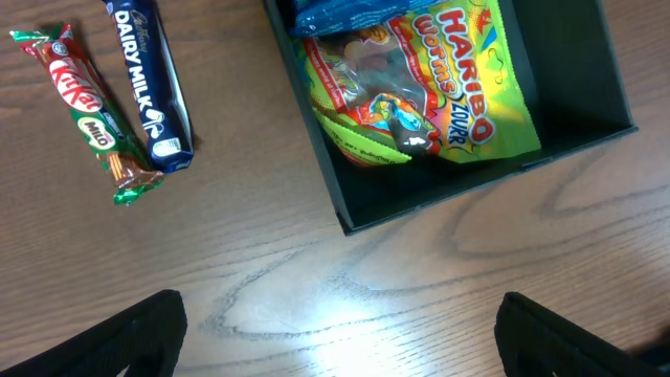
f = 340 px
Estimate the camera's range to the point at (128, 25).
a) 24.3 cm b) 45.8 cm c) 12.9 cm d) 6.9 cm
a)
how far apart the point at (452, 177) and the point at (383, 108)
a) 7.7 cm b) 31.4 cm c) 15.6 cm
a)
Find the depth of the point at (452, 177).
a) 13.4 cm b) 18.9 cm c) 26.6 cm d) 37.5 cm
c)
Report the depth value at the point at (133, 56).
a) 44.9 cm b) 13.2 cm c) 24.3 cm d) 7.2 cm
c)
What's the distance from my viewpoint to the point at (383, 108)?
a) 38.4 cm b) 16.3 cm c) 25.0 cm
c)
Please tell me the depth of the point at (532, 137) as seen from the camera.
a) 53.8 cm b) 26.1 cm
b)
Depth of the point at (249, 129) from the viewer?
a) 13.7 cm b) 27.7 cm c) 6.8 cm
b)
